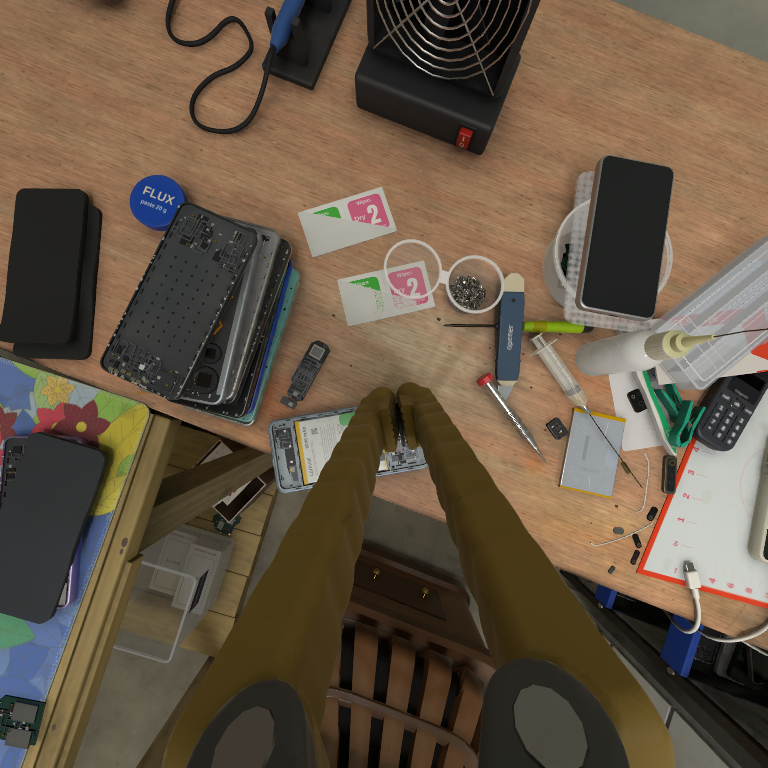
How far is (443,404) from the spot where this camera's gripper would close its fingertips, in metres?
0.096

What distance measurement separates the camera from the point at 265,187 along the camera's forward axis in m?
0.321

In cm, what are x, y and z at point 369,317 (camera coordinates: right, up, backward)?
(-1.5, 7.1, -31.5)

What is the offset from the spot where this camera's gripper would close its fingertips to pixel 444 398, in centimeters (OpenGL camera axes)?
(5.3, 0.6, -8.1)

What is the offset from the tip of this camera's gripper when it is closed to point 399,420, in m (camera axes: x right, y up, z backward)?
(0.000, -0.006, 0.012)

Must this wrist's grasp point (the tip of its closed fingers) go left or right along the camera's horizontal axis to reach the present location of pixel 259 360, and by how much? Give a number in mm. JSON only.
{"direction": "left", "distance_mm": 130}

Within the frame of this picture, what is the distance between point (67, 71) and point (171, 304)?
0.325 meters

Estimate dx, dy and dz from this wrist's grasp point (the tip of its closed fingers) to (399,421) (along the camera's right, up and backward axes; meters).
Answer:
(0.000, -0.007, 0.012)

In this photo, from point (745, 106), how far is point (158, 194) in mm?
653

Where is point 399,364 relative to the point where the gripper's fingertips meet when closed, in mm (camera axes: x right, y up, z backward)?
(5, 42, -82)

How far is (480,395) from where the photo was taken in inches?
12.38

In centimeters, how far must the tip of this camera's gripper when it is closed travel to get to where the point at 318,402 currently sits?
11.2

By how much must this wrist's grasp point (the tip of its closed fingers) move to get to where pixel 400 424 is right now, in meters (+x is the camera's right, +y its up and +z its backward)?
(0.001, -0.009, 0.012)

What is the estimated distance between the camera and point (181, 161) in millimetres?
320

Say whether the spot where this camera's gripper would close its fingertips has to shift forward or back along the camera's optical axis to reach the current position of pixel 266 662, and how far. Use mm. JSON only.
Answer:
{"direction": "back", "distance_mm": 173}

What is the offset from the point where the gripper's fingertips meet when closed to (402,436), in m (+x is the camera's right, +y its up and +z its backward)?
(0.002, -0.018, 0.013)

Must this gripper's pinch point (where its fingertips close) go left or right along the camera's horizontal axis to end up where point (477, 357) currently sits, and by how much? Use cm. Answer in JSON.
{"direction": "right", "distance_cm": 8.9}

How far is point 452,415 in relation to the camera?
1.027 feet

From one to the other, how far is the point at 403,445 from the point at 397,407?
0.029m

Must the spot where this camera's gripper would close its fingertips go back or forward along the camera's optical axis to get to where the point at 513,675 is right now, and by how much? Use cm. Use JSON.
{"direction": "back", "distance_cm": 18.5}
